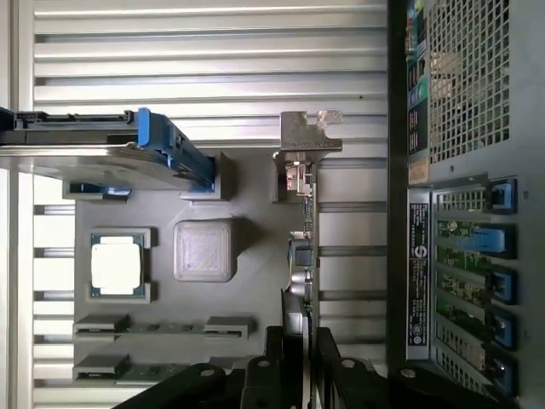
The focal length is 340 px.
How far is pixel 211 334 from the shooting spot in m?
0.269

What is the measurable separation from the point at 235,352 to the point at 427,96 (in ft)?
0.841

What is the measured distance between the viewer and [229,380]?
0.099 metres

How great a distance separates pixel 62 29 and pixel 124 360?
0.308m

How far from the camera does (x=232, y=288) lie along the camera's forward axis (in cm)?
29.3

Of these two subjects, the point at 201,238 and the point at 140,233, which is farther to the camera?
the point at 140,233

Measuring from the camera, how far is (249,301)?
29.3 cm

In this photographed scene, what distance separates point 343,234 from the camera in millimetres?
299

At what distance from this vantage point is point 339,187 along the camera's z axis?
0.300m

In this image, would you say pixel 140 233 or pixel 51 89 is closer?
pixel 140 233

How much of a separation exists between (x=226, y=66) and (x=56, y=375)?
32.3cm

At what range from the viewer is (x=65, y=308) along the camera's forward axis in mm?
305

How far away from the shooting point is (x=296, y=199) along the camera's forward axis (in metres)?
0.289

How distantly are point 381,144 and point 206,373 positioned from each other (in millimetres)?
255

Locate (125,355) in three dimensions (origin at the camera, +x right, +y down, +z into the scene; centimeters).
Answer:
(-12.8, 12.9, 29.1)

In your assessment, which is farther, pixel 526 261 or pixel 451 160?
pixel 451 160

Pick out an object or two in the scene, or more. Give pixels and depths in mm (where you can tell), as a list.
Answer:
- grey parts tray (255,281): 293 mm
- silver end bracket (304,141)

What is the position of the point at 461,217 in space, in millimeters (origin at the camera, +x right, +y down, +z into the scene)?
(132, 6, 231)
